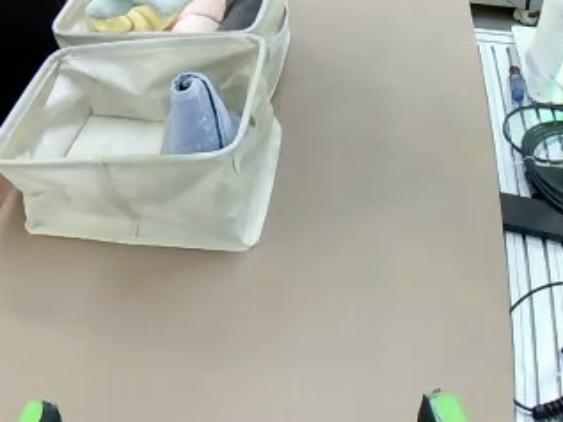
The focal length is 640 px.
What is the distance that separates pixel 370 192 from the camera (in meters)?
0.74

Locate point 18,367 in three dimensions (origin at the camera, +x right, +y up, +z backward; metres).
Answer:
(-0.263, -0.158, -0.596)

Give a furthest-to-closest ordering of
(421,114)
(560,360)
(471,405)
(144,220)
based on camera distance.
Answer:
(421,114) > (560,360) > (144,220) > (471,405)

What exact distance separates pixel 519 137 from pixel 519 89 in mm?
116

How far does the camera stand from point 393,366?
588mm

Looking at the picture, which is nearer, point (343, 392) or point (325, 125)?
point (343, 392)

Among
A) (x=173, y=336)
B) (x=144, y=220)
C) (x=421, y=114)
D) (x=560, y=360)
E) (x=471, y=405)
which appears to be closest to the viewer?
(x=471, y=405)

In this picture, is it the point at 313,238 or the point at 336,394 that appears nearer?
the point at 336,394

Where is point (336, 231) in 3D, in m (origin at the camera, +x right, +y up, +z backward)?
(0.060, -0.022, -0.700)

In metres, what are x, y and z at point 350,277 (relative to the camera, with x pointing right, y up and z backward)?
(0.072, -0.068, -0.659)

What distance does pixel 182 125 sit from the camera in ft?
1.89

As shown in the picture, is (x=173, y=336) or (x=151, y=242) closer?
(x=173, y=336)

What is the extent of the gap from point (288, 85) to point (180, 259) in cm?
31.9

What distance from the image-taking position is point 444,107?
0.83 metres

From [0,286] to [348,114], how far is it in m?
0.48

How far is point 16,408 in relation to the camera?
563mm

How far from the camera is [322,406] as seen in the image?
56.3cm

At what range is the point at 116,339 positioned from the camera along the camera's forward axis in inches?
24.31

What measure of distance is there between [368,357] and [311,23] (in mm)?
578

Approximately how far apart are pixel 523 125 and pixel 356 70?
13.11 inches

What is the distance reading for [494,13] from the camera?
8.978 ft

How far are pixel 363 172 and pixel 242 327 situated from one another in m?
0.25

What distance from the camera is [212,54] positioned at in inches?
29.29
